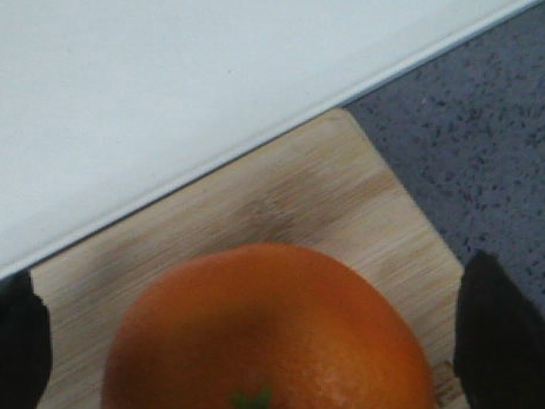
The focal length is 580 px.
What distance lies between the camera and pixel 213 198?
0.187 metres

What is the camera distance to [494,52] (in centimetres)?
21.7

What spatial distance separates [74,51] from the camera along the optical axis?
0.218 m

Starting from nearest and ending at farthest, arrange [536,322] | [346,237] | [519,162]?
[536,322], [346,237], [519,162]

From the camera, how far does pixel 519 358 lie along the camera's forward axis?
0.277 ft

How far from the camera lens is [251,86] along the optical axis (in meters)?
0.211

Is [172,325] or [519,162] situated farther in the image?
[519,162]

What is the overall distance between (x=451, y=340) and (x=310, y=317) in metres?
0.074

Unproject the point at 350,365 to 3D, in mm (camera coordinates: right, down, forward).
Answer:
(15, 30, 109)

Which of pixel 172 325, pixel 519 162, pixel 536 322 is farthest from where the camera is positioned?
pixel 519 162

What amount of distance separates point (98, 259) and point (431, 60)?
0.138 m

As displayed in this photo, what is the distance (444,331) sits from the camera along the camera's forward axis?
170 mm

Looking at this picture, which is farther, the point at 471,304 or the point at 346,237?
the point at 346,237

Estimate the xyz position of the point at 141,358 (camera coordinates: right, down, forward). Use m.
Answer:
(-0.026, 0.031, 0.117)

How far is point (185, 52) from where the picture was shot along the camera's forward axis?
21.7 centimetres

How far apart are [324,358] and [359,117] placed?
0.391ft

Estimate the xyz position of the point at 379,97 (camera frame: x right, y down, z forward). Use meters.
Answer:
(0.039, -0.039, 0.211)

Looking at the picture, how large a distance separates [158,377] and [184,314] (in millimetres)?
13

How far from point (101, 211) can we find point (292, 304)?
3.79 inches

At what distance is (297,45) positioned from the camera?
0.712 ft

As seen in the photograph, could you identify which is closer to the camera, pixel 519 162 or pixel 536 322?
pixel 536 322

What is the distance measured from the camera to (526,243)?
19.3 cm
